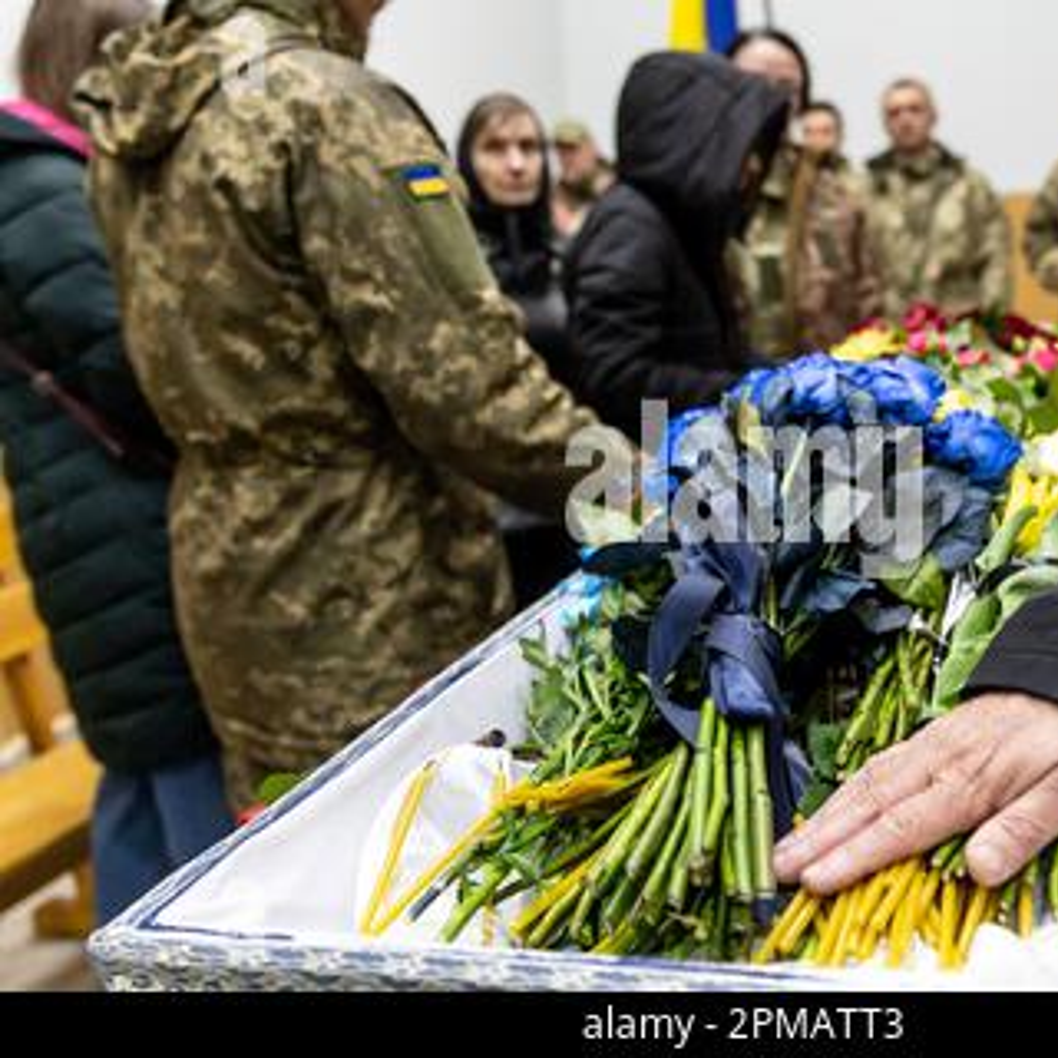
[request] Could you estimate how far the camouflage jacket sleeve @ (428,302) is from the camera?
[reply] 2.18 metres.
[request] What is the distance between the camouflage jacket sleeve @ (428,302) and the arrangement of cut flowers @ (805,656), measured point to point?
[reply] 0.70 metres.
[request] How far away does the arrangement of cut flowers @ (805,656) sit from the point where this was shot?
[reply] 1.68 metres.
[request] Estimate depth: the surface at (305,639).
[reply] 2.33 metres.
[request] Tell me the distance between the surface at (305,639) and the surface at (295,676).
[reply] 0.04 metres.
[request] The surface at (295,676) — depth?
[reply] 2.34 metres.
